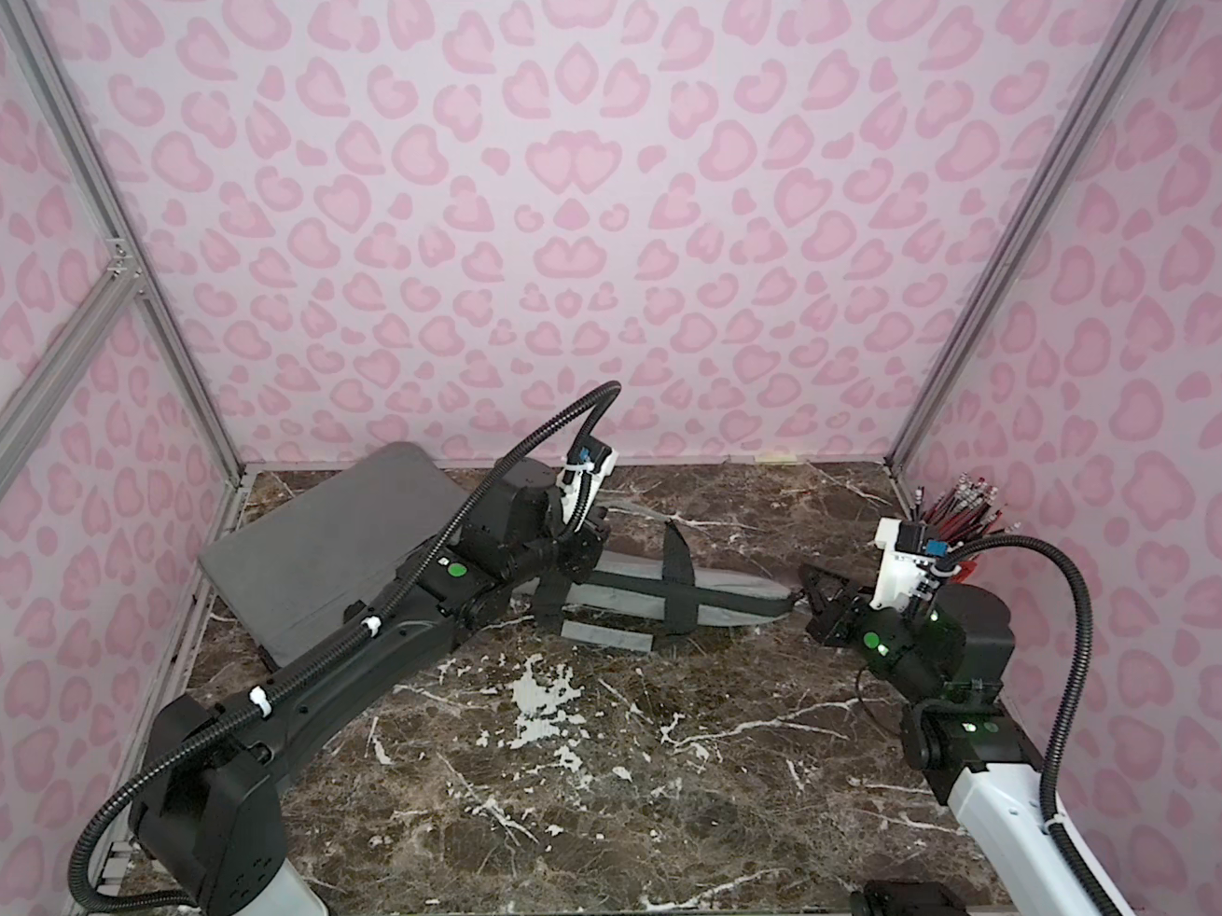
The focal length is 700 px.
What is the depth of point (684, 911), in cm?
79.3
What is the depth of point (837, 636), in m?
0.701
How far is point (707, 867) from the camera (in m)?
0.818
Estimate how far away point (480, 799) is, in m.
0.871
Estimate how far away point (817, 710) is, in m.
0.942
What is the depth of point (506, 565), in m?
0.611
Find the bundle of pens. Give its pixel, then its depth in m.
(961, 504), 0.933 m
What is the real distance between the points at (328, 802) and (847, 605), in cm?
64.9
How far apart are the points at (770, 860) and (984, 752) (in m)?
0.347
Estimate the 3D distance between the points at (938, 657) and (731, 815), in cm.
36.6
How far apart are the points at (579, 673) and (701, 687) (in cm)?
16.8
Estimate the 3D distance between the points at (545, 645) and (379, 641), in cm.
50.9
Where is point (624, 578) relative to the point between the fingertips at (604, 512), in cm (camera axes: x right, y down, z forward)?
2.4, 7.6, 0.6
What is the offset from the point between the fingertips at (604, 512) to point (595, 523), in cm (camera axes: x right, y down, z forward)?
-1.8, 1.3, -9.4
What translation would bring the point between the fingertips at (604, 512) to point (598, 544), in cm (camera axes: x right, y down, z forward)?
-1.7, 3.3, -10.5
